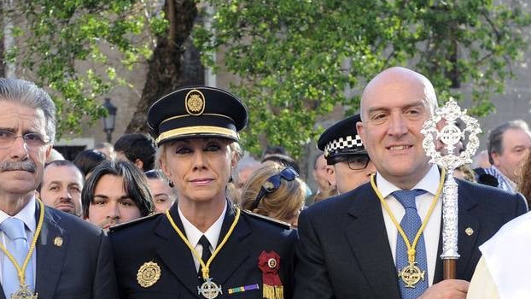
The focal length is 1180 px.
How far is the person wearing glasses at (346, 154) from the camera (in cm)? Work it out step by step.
Opposite edges: (335, 122), (358, 186)
True span ≈ 32.2 cm
Apparent span = √((358 − 335)² + (186 − 122)²) = 68 px
Distance = focal length × true span / apparent span = 1180 × 32.2 / 68 = 558.8 cm
